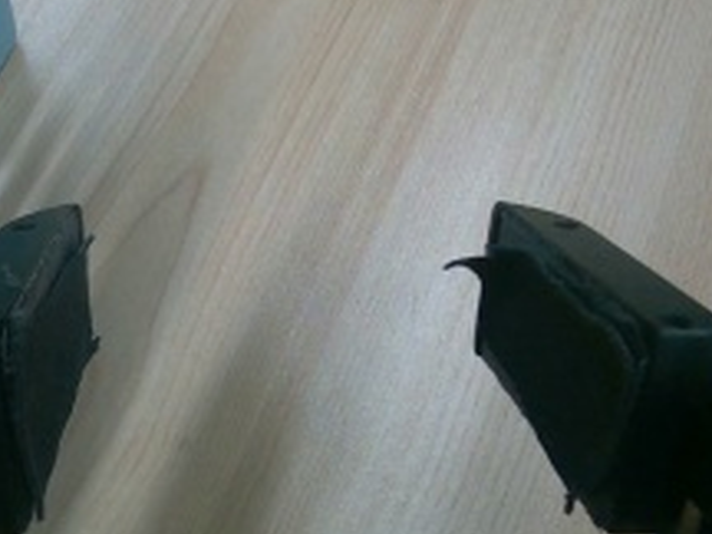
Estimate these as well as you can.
Figure out the depth difference between pixel (x=690, y=202) and the closer pixel (x=374, y=426) 3.6 centimeters
Please tell me the depth of pixel (x=28, y=380) as seen from the camera. 7.2 centimeters
Camera-wise, pixel (x=232, y=24) or pixel (x=74, y=519), which is closer? pixel (x=74, y=519)
Seen from the camera, which is farther off, pixel (x=252, y=449) or pixel (x=34, y=298)? pixel (x=252, y=449)
Pixel (x=74, y=519) from pixel (x=28, y=380), distance? 7.5 centimeters
